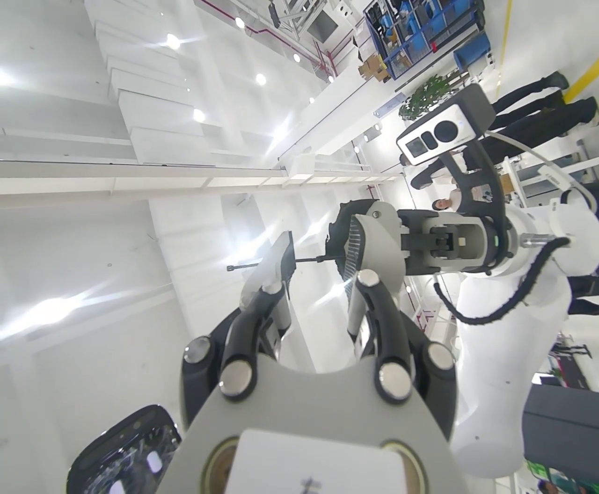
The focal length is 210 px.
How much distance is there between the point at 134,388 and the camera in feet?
11.716

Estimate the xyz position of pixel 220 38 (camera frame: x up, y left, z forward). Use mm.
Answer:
(4676, 2346, 5049)

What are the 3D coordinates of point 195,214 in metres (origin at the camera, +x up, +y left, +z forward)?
(0.361, 2.579, 4.380)

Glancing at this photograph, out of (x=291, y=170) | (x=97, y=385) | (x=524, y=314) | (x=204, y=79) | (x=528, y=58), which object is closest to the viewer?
(x=524, y=314)

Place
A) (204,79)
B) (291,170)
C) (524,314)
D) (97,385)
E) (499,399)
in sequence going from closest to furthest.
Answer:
1. (524,314)
2. (499,399)
3. (97,385)
4. (204,79)
5. (291,170)

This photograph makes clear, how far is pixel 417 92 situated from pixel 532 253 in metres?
5.717

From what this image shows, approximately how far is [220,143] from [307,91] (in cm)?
331.3

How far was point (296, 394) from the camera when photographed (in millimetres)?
57

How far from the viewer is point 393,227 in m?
0.143

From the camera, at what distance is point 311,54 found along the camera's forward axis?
5.922 metres

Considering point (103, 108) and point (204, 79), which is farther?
point (204, 79)

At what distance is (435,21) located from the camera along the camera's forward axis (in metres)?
3.432

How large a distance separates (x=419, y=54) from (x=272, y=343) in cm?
543.0

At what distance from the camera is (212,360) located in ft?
0.218

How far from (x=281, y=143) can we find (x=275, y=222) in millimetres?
2392

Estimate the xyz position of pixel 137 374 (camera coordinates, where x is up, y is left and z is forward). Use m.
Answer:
(-2.497, 3.129, 3.628)

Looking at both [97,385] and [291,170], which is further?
[291,170]

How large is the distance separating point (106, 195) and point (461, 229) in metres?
5.104

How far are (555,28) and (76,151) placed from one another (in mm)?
5970

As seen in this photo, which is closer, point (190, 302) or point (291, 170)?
point (190, 302)

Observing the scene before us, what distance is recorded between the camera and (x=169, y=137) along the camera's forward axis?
385.3cm

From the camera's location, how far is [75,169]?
2944mm

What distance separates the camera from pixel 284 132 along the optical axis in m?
5.892
